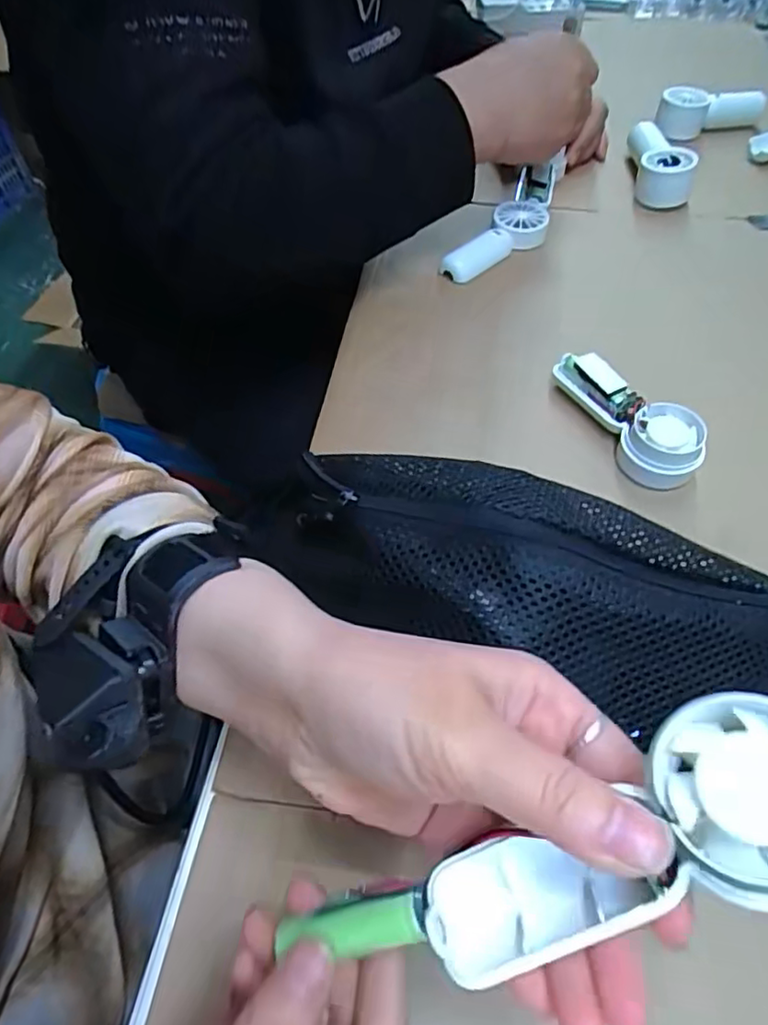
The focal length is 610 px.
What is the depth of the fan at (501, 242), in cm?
50.3
